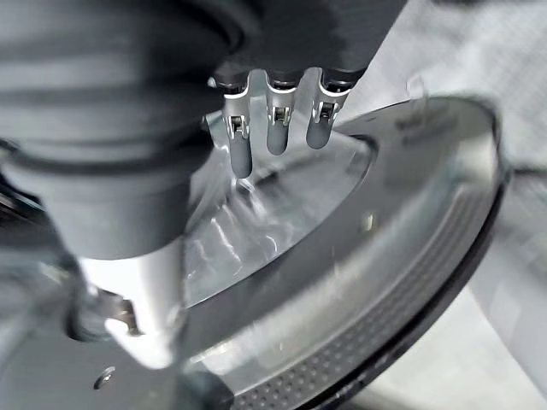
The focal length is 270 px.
What's the as-the-crow-flies distance from pixel (338,353) to pixel (202,165)? Report lengths in meters.
0.068

If you measured straight from pixel (397,276) to pixel (96,95) with a ruler, what would you get? Report lengths in meters.
0.087

How far would I have to move to get from pixel (59,18) to pixel (155,254) in a straight line? Report lengths in meters.
0.047

What's the depth to pixel (397,276)? Report lengths in meters.
0.083

between pixel (96,95) and pixel (338,353) which is further from camera
pixel (338,353)

closer one? pixel (155,254) / pixel (59,18)
pixel (59,18)

Pixel (298,44) is less than 0.12 meters from camera, true? Yes or no?
yes

